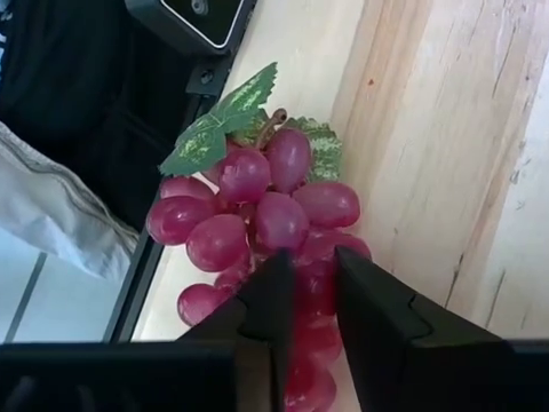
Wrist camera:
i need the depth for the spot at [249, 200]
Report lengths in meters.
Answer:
It's roughly 0.120 m from the lens.
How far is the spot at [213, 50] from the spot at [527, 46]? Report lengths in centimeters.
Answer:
It's about 13.4 cm.
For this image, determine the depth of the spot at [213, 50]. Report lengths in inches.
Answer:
Around 7.3 in.
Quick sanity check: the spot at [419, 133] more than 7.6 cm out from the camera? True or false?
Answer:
True.
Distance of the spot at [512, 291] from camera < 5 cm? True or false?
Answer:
False.
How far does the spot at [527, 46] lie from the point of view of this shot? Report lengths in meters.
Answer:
Approximately 0.124 m.
